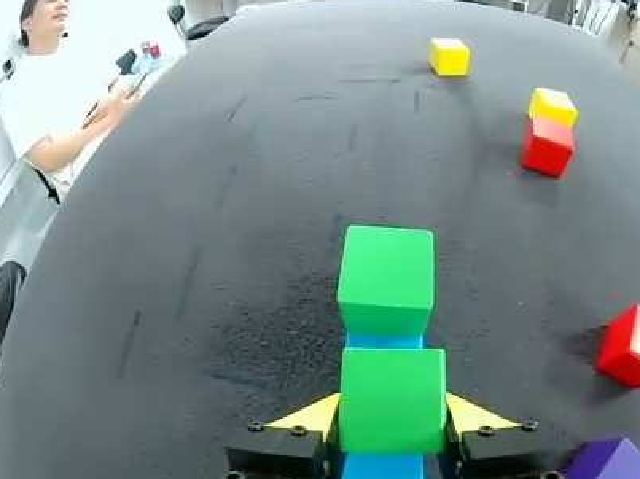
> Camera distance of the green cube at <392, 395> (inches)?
3.3 inches
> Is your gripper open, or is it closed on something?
Closed on a block
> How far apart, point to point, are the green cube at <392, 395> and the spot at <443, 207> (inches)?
5.4 inches
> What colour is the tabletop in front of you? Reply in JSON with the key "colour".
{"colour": "black"}
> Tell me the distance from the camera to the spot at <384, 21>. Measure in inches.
15.7 inches
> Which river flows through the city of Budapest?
The Danube flows through Budapest.
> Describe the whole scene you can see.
Several coloured blocks are spread over a dark, scuffed table, with the gripper's fingers at the bottom of the view. The blocks include green, blue, red, yellow and purple ones. A person in a white top is sitting on the left, beyond the edge of the table.
